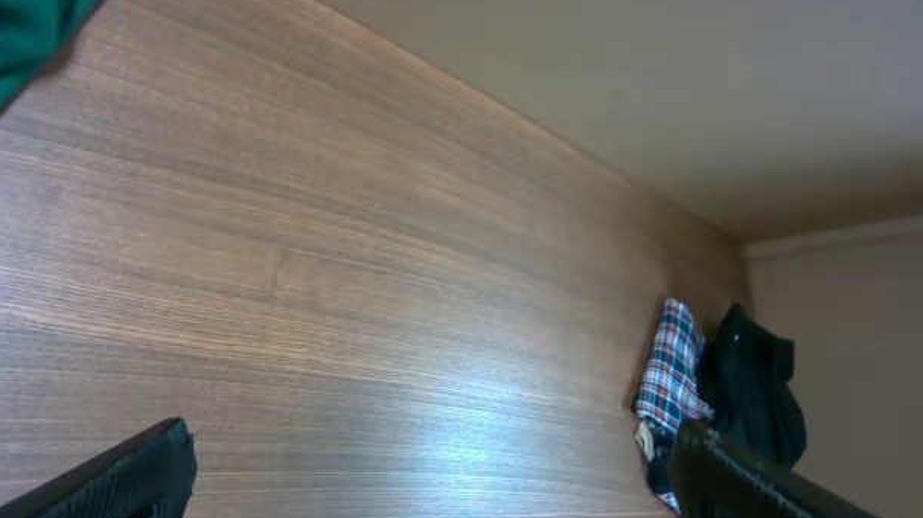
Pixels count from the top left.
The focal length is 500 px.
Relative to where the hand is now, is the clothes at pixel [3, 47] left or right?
left
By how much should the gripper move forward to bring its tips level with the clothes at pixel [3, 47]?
28.7 cm
